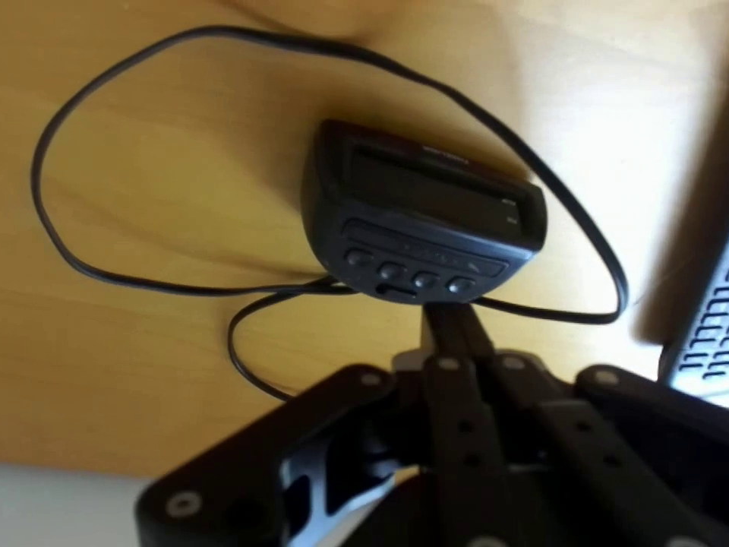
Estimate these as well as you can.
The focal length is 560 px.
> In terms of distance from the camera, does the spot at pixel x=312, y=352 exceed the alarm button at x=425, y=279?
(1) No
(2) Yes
2
